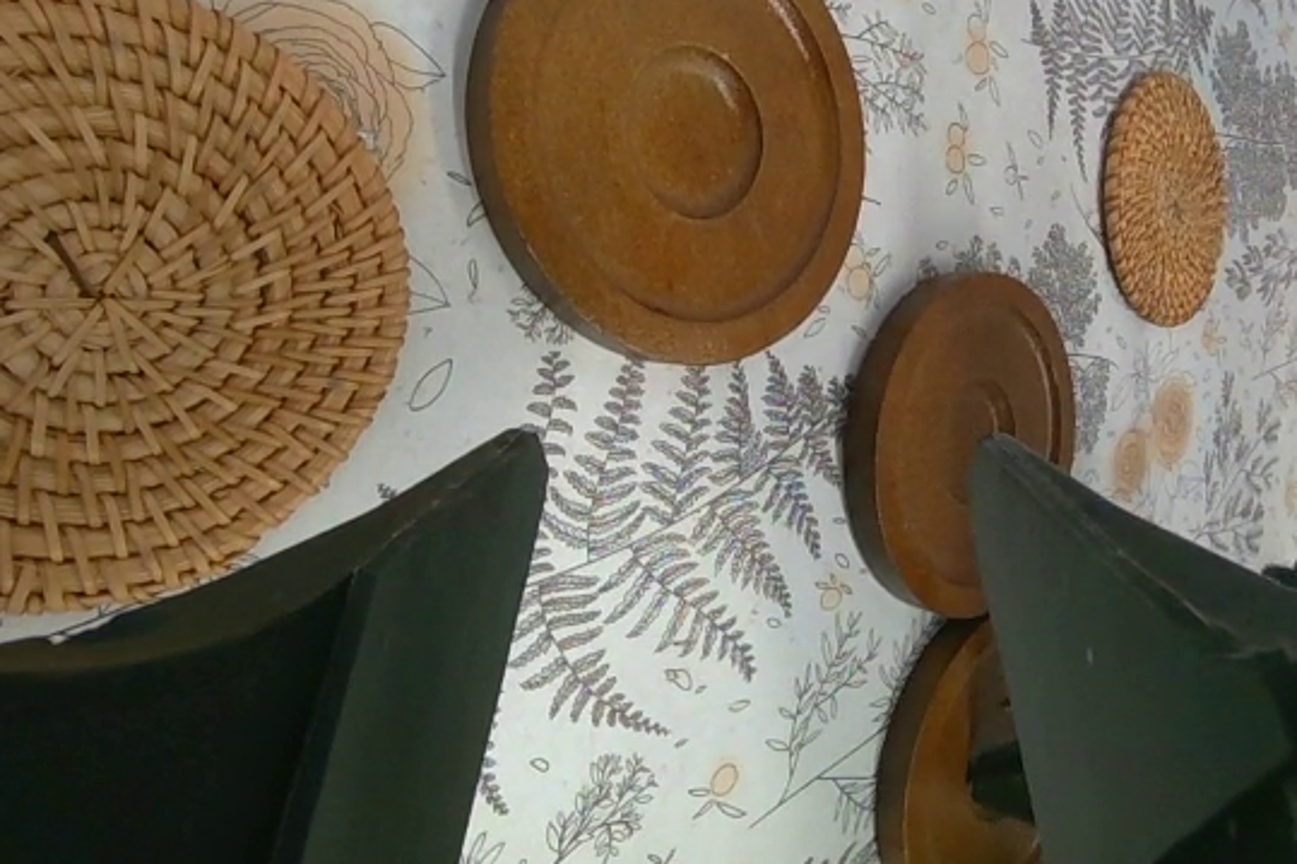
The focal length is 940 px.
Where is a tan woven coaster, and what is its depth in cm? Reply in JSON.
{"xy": [1163, 174], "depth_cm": 38.8}
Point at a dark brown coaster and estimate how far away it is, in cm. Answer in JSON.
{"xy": [944, 845], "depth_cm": 29.4}
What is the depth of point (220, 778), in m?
0.062
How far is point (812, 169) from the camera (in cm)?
24.5
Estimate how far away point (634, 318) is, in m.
0.208
